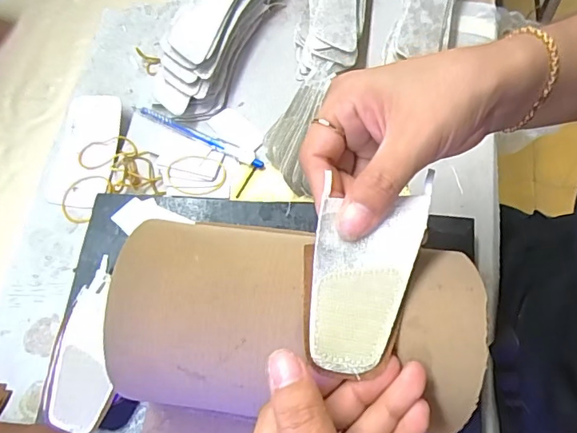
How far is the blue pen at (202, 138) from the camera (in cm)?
43.0
